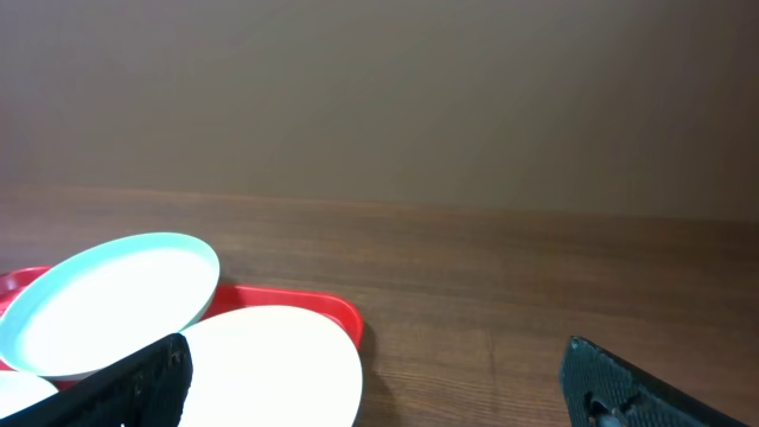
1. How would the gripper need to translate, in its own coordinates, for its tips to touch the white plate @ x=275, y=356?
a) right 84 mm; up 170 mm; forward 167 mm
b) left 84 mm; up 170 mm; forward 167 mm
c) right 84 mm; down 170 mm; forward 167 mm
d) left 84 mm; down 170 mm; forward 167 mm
d)
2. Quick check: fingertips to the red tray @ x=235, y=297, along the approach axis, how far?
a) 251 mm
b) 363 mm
a)
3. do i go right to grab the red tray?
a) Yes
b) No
b)
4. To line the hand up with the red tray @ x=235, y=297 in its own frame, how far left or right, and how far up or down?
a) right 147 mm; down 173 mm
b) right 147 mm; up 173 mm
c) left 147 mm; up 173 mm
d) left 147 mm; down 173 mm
d)
